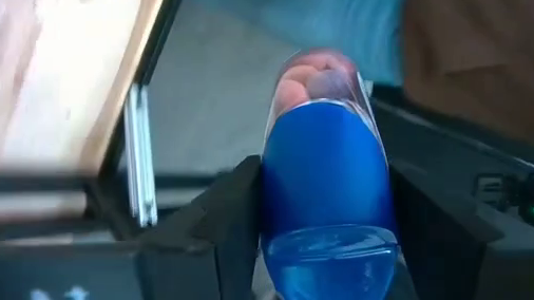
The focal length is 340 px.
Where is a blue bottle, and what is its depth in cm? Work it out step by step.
Location: (330, 250)
Edges: (263, 174), (387, 174)
Apparent size = 387 - 263 = 124 px
Real size ~ 3.4 cm
Depth = focal length * real size / apparent size = 340 * 3.4 / 124 = 9.3 cm
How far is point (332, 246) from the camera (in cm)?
8.5
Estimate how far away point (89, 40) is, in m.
0.338
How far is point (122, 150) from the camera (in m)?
0.410
